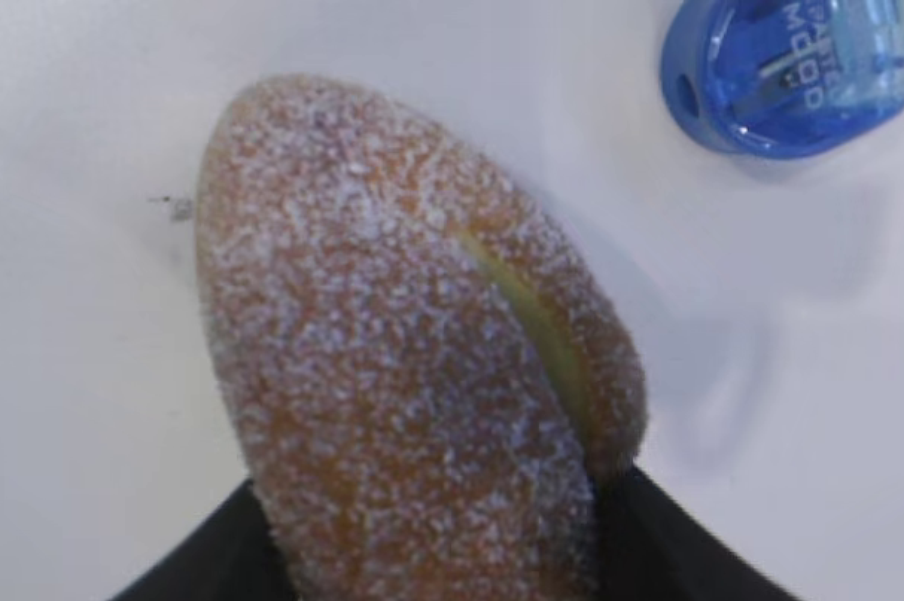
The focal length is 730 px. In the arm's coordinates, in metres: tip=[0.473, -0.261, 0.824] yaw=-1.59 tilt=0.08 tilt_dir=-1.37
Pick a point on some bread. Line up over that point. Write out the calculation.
Bread: pixel (414, 402)
Going straight down, the gripper lands at: (439, 481)
Error right in the picture ≈ -0.006 m
Error up in the picture ≈ 0.029 m
Picture right, in the arm's axes = (cos(yaw), sin(yaw)) = (cos(-1.59), sin(-1.59)) = (-0.019, -1.000)
Picture up, in the arm's axes = (-sin(yaw), cos(yaw)) = (1.000, -0.019)
Move = error right * picture right + error up * picture up = -0.006 * (-0.019, -1.000) + 0.029 * (1.000, -0.019) = (0.029, 0.005) m
Goal = tip + move = (0.473, -0.261) + (0.029, 0.005) = (0.502, -0.256) m
Length of the move = sqrt(0.029^2 + 0.005^2) = 0.029 m
Lined up before moving (within 0.02 m)? 0.029 >= 0.02, so no
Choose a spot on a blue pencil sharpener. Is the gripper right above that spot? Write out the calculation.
Blue pencil sharpener: pixel (787, 73)
Going straight down, the gripper lands at: (439, 481)
Error right in the picture ≈ 0.063 m
Error up in the picture ≈ 0.061 m
Picture right, in the arm's axes = (cos(yaw), sin(yaw)) = (cos(-1.59), sin(-1.59)) = (-0.019, -1.000)
Picture up, in the arm's axes = (-sin(yaw), cos(yaw)) = (1.000, -0.019)
Move = error right * picture right + error up * picture up = 0.063 * (-0.019, -1.000) + 0.061 * (1.000, -0.019) = (0.060, -0.064) m
Goal = tip + move = (0.473, -0.261) + (0.060, -0.064) = (0.533, -0.325) m
Length of the move = sqrt(0.060^2 + (-0.064)^2) = 0.088 m
Lined up (within 0.02 m)? 0.088 >= 0.02, so no
